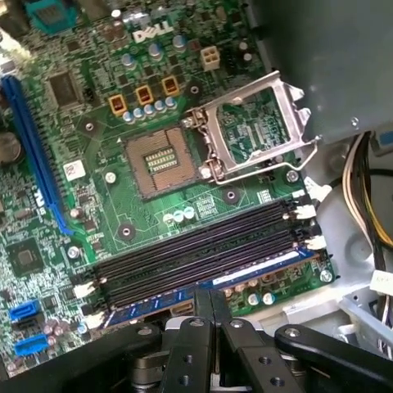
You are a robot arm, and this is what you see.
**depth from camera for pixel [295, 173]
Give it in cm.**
21.9

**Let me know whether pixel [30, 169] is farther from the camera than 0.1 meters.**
yes

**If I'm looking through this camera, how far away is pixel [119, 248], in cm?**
21.9

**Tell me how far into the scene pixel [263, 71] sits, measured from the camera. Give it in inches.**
8.6

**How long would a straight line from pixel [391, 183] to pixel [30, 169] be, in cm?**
25.3

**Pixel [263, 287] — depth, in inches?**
8.7

